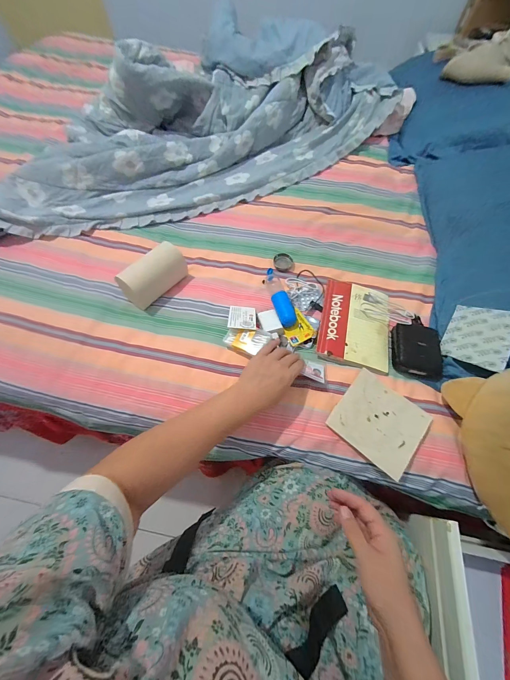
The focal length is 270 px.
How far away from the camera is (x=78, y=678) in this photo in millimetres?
153

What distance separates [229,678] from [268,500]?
239mm

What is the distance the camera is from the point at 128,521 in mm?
274

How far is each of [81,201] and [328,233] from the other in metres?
0.643

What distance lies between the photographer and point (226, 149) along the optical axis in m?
0.752

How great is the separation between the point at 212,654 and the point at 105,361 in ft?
1.446

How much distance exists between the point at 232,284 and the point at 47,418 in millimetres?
599

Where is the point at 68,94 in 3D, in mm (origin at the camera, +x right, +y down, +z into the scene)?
(-755, -997, 1076)

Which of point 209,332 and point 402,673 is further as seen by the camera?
point 209,332

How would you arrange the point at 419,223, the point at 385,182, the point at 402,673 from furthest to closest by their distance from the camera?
1. the point at 385,182
2. the point at 419,223
3. the point at 402,673

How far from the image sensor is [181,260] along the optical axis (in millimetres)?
569

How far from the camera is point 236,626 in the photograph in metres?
0.241

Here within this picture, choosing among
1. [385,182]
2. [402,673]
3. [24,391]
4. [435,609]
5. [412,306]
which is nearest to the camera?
[402,673]

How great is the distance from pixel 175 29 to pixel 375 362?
175.1 cm

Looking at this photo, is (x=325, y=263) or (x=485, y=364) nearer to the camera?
(x=485, y=364)

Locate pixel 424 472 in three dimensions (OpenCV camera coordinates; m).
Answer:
(0.283, 0.220, 0.441)

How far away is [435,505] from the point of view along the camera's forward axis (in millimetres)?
470

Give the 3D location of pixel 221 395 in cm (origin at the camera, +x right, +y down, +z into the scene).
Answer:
(-5.1, 8.4, 40.1)

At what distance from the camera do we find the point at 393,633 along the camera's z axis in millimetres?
263

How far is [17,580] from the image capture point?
0.568ft

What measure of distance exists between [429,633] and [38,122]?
1688 millimetres

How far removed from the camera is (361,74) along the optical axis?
0.860 metres

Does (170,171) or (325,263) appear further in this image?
(170,171)
